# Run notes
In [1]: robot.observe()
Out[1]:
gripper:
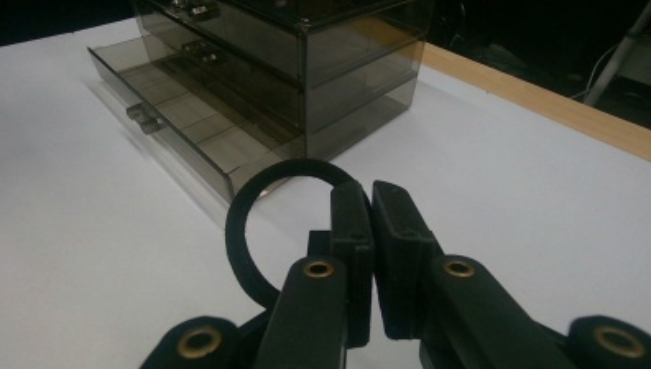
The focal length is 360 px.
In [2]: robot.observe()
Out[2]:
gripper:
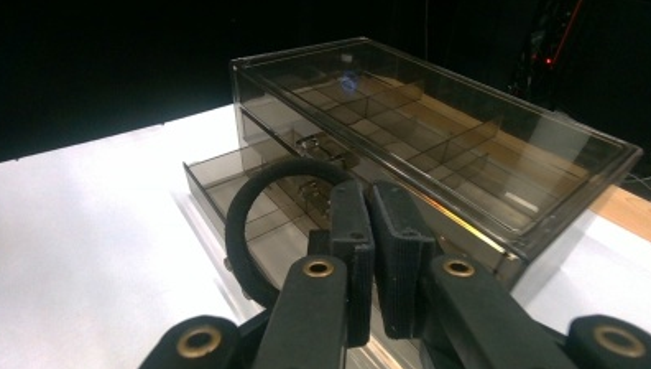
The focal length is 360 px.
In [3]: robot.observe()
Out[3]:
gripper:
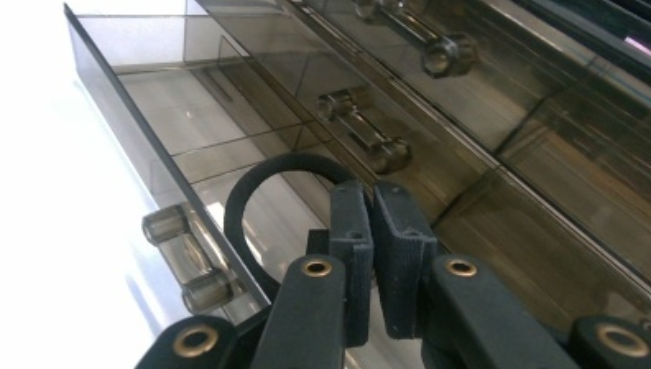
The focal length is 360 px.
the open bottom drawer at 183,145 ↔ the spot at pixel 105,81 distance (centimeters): 4
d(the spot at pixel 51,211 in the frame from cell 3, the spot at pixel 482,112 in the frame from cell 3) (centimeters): 14
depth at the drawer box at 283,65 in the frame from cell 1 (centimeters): 22
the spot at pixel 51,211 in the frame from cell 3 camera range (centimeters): 12
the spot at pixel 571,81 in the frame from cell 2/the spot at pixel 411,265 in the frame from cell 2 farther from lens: spot at pixel 571,81 in the frame from cell 2
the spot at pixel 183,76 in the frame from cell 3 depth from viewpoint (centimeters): 18
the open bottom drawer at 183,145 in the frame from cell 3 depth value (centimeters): 15
